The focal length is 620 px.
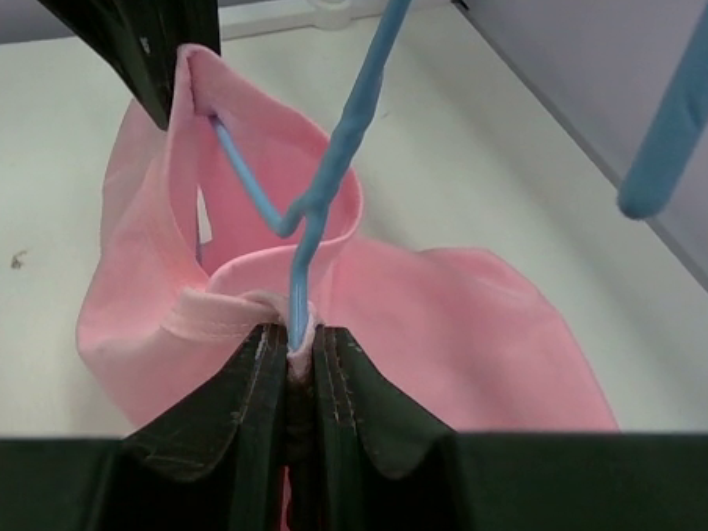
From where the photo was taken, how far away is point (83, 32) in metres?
0.193

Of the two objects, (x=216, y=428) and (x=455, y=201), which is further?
(x=455, y=201)

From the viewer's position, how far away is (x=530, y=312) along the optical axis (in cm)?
48.9

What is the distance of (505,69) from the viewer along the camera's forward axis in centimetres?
74.1

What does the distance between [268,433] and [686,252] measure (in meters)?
0.637

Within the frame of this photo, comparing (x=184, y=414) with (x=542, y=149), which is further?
(x=542, y=149)

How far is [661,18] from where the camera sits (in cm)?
60.5

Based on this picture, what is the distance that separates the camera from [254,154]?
202 millimetres

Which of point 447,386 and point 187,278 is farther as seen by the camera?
point 447,386

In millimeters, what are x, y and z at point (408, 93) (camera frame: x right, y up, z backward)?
(58, 188, -677)

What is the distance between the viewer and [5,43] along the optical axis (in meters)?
0.636

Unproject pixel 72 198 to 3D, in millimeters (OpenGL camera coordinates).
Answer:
(-236, 57, -499)

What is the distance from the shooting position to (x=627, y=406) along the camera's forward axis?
491 mm

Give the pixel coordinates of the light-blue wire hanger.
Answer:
(345,146)

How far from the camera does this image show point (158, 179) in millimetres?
197

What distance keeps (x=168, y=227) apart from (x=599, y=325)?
1.438ft

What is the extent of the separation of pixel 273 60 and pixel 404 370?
385mm

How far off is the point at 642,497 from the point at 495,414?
442 mm
